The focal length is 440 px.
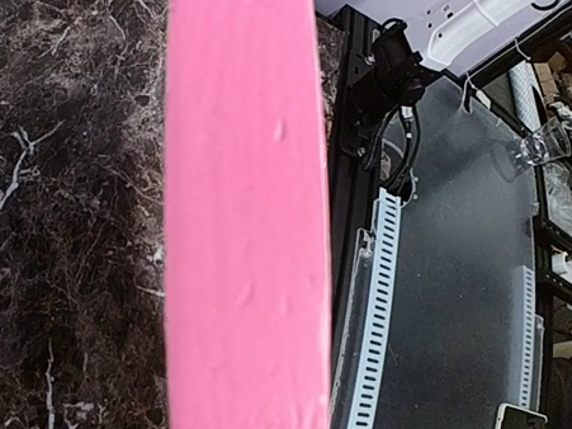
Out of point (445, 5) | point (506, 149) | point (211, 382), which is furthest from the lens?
point (506, 149)

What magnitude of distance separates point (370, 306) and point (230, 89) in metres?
0.494

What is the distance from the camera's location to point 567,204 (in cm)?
89.2

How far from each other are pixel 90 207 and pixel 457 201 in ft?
1.788

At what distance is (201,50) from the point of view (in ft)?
0.176

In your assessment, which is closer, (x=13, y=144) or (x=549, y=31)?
(x=13, y=144)

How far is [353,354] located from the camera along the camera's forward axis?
1.590 feet

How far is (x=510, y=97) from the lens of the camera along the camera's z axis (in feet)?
8.572

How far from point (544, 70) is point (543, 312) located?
3.050 meters

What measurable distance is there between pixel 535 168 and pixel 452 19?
0.586 meters

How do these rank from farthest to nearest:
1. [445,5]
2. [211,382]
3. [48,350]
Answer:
[445,5], [48,350], [211,382]

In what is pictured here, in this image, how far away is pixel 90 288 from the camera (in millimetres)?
369

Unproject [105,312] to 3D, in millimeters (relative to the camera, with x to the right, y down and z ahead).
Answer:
(-164, 91, 369)

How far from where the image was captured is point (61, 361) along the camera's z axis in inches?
13.19

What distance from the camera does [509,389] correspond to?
0.617m

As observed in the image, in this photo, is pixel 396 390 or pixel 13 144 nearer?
pixel 13 144

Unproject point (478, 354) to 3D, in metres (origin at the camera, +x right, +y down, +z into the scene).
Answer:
(0.297, 0.210, 0.599)

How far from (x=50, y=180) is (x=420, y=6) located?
2.138 feet

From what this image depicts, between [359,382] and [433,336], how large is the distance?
14.3 cm

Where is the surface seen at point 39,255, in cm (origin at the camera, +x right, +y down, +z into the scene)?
(-22.4, 3.8, 35.3)

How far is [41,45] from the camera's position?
41.1 centimetres

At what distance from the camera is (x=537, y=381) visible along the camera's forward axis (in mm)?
662

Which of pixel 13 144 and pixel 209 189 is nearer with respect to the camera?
pixel 209 189
